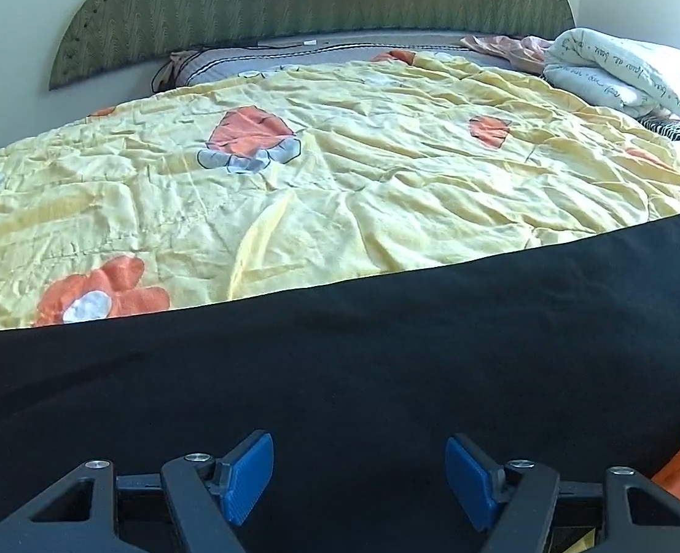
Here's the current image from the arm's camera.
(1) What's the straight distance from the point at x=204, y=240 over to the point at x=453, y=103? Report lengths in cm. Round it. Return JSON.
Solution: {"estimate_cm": 43}
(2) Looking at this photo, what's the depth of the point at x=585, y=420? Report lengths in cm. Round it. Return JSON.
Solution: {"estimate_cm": 17}
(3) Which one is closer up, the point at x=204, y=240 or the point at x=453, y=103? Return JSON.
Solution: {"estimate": "point at x=204, y=240"}
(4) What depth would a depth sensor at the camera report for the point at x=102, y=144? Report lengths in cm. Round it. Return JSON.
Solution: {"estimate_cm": 50}
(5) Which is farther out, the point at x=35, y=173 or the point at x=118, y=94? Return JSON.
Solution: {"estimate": "point at x=118, y=94"}
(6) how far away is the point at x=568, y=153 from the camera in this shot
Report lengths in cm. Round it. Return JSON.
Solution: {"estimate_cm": 44}
